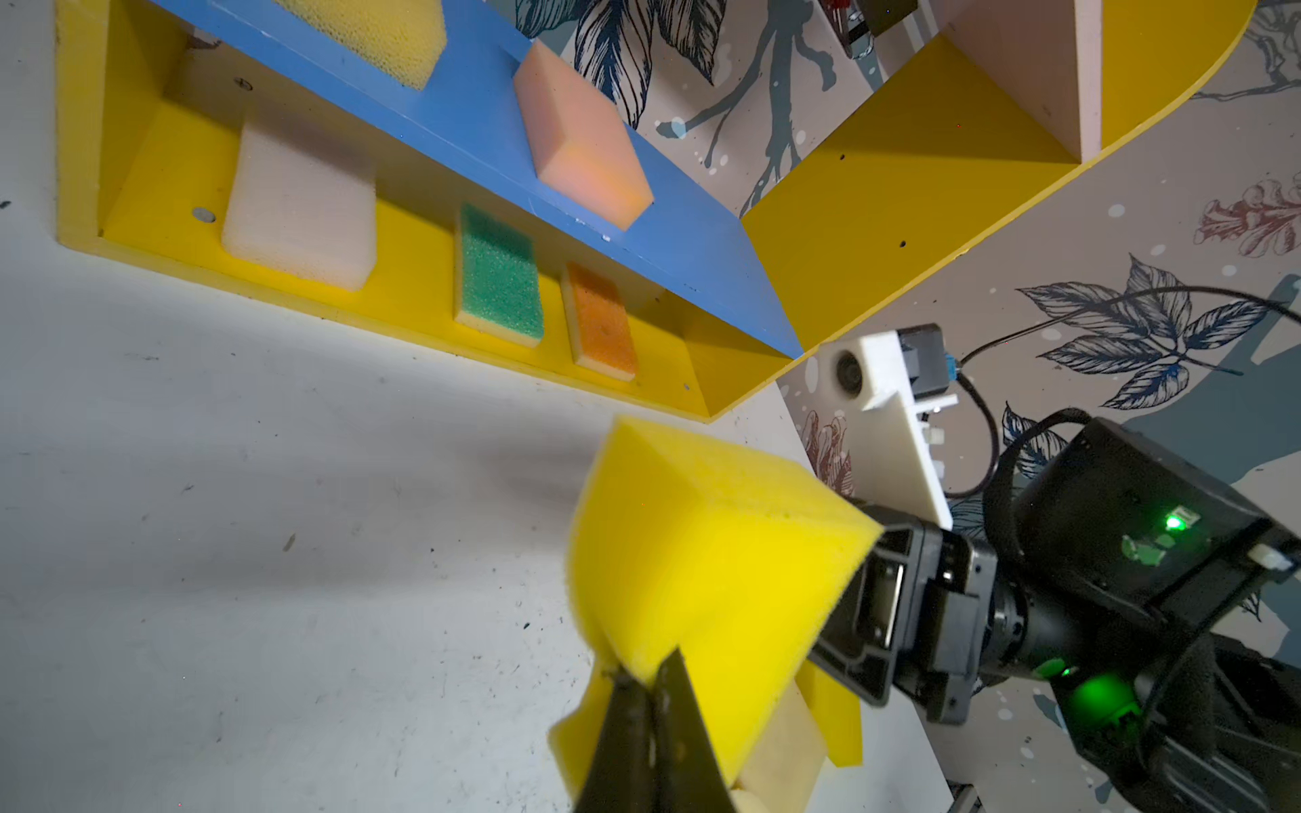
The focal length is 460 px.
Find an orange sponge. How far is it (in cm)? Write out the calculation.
Location: (585, 159)
Opposite edges: (515, 89), (650, 204)
Size in the image = √((650 - 515)² + (204 - 89)²) = 177 px
Physical size ≈ 11.0 cm
Distance = focal length · physical size / size in the image = 460 · 11.0 / 177 = 28.6 cm
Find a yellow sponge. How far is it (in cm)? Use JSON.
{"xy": [395, 32], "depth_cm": 20.2}
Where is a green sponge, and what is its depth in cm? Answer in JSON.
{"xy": [499, 300], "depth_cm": 36.3}
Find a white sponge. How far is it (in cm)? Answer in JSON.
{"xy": [300, 213], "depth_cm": 26.9}
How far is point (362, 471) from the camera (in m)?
0.261
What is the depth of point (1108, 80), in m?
0.350
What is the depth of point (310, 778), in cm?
18.9
